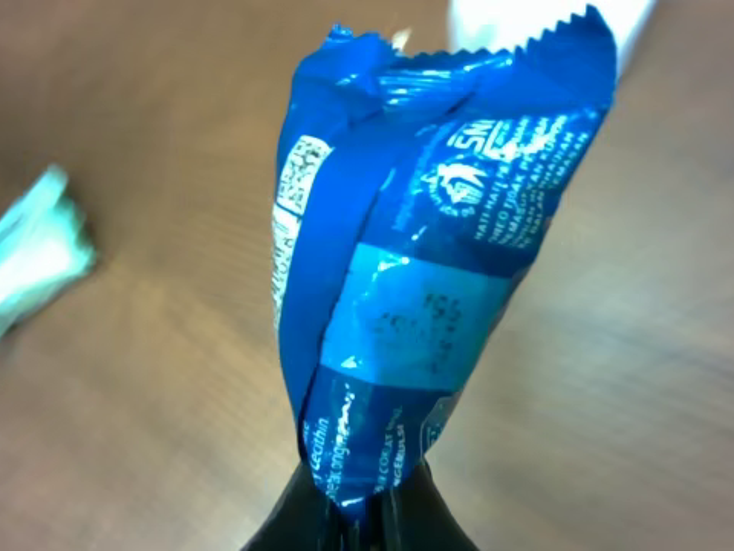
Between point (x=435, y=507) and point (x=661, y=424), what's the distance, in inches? Around 8.8 inches
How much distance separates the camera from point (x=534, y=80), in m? Around 0.063 metres
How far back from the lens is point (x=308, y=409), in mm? Around 67 millimetres
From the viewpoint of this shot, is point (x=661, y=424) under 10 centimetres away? No
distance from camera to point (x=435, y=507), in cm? Around 6.4 centimetres
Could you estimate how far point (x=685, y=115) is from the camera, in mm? Around 256 millimetres
